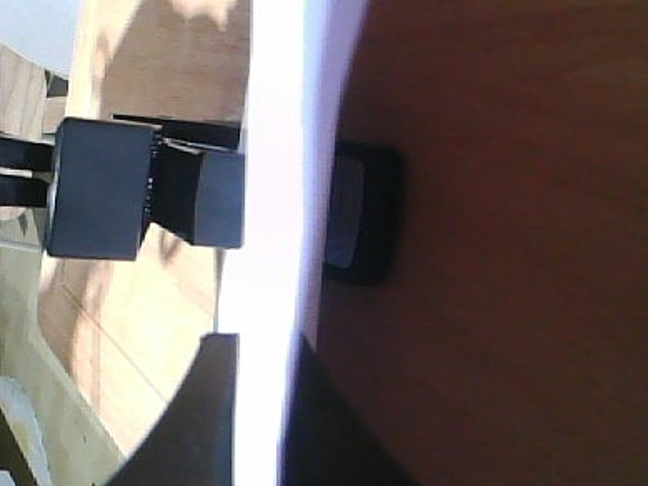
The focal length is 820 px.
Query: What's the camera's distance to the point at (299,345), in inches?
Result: 4.3 in
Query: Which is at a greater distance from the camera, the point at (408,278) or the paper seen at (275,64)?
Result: the point at (408,278)
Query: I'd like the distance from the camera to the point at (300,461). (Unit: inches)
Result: 3.3 in
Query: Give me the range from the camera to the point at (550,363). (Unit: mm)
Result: 175 mm
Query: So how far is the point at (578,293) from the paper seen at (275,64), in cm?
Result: 10.1 cm
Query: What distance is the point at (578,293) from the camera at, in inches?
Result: 6.7 in
